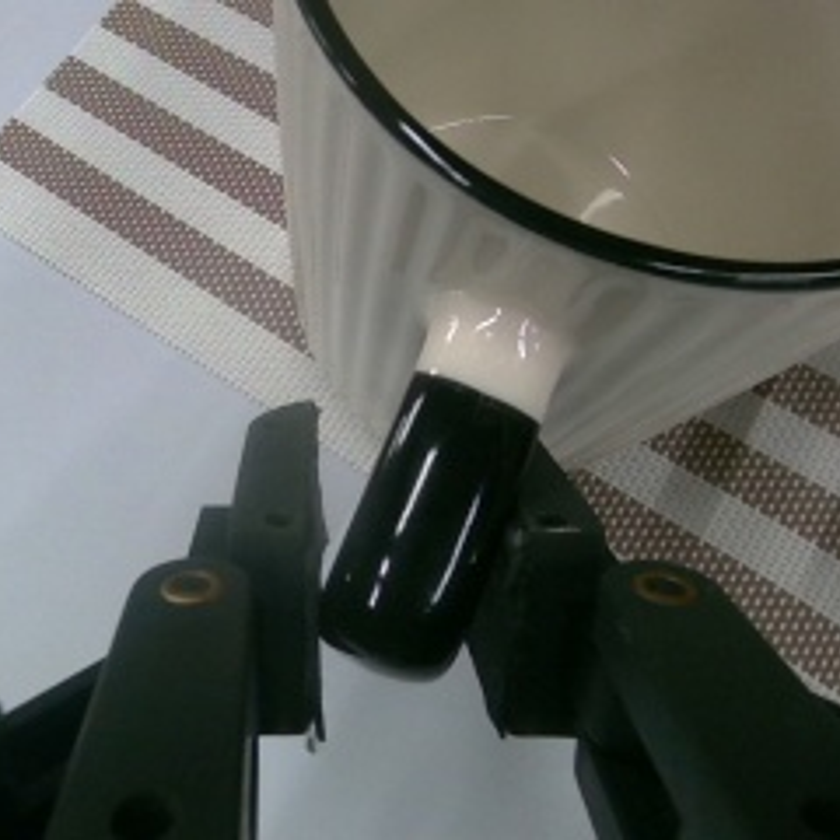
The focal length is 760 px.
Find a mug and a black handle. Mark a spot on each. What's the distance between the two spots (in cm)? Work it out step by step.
Mug: at (547, 169), depth: about 16.8 cm
Black handle: at (407, 575), depth: about 6.4 cm
Offset across the image: about 8.2 cm
Depth offset = 16.8 - 6.4 = 10.4 cm
Straight-line distance = sqrt(offset across the image^2 + depth offset^2) = sqrt(8.2^2 + 10.4^2) = 13.2 cm
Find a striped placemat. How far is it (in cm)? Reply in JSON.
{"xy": [124, 176], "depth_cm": 18.5}
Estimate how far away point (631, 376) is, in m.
0.073
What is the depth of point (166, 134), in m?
0.188
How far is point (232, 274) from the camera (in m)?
0.176
